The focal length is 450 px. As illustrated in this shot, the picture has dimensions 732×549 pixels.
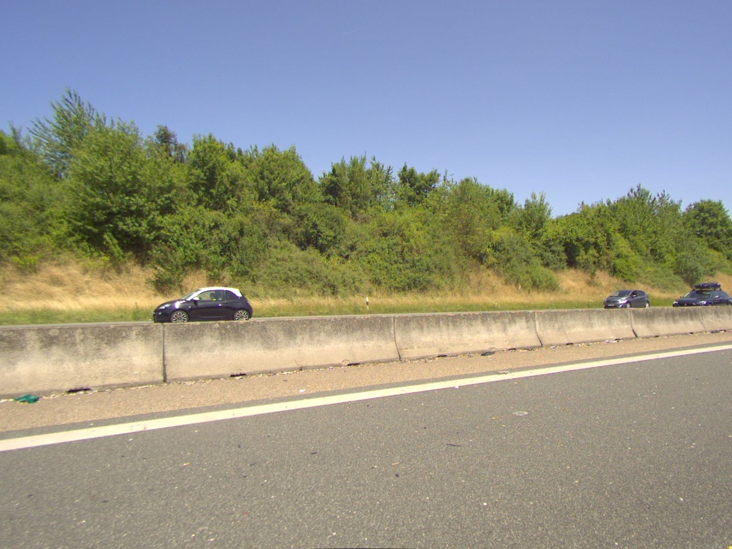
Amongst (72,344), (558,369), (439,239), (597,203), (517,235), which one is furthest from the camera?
(597,203)

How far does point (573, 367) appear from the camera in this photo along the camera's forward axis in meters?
7.54

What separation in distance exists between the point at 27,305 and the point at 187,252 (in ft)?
30.1

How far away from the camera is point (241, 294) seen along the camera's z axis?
17.8 metres

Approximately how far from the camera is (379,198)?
49.9m

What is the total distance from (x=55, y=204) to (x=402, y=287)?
23.0 metres

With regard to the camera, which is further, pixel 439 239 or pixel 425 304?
pixel 439 239

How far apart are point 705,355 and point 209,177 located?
29.9m

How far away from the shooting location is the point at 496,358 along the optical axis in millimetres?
8273

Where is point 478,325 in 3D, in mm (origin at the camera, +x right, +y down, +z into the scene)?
(2419, 1047, 9656)

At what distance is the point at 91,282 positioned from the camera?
79.0 feet

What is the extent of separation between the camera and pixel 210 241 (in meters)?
29.5

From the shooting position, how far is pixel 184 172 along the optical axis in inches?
1256

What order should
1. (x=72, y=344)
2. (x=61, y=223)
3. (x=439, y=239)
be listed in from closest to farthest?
(x=72, y=344)
(x=61, y=223)
(x=439, y=239)

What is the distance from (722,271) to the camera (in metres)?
74.9

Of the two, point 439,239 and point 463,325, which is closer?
point 463,325

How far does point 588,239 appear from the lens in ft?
172

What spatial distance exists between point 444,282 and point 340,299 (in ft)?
42.6

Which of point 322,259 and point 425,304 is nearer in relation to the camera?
point 425,304

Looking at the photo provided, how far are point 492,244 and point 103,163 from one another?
33154 millimetres

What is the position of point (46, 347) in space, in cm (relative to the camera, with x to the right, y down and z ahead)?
(-405, 88, 570)

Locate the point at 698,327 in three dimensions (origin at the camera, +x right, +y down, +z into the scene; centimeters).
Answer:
(1065, 163, 1441)

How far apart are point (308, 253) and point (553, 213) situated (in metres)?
42.3
